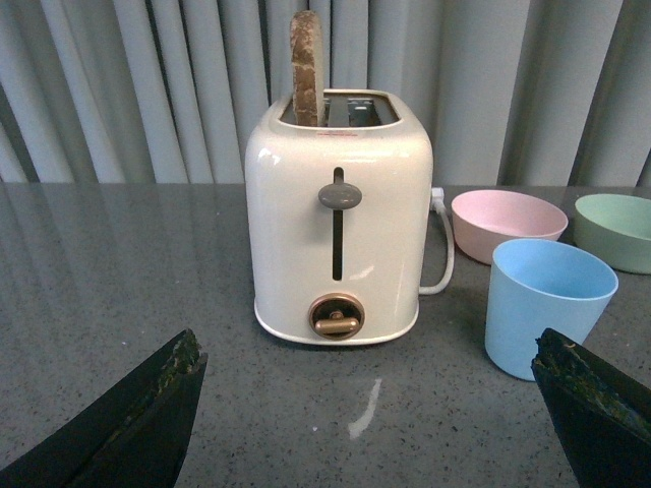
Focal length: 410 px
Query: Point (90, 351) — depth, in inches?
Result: 12 in.
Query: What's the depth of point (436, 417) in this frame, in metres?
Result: 0.26 m.
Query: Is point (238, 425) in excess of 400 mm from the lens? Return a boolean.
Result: False
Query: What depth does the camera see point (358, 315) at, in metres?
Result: 0.28 m.
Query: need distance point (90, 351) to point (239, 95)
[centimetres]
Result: 39 cm.
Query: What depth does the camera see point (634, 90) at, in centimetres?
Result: 55 cm.
